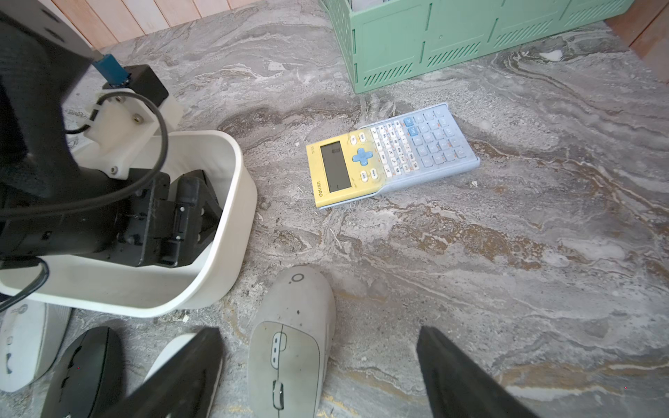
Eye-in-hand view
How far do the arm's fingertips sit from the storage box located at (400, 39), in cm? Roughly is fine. Roughly 30 centimeters.
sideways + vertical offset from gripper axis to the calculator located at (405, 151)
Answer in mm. Right by 86 millimeters and up by 26 millimeters.
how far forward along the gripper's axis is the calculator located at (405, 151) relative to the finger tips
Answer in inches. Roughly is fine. Roughly 7 inches.
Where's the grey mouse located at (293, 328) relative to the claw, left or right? Left.
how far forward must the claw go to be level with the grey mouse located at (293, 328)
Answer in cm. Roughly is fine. Roughly 6 centimeters.
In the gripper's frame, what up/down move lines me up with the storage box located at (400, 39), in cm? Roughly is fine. Up by 13 centimeters.
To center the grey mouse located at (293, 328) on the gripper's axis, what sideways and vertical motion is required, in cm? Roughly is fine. Left by 2 centimeters and down by 7 centimeters.
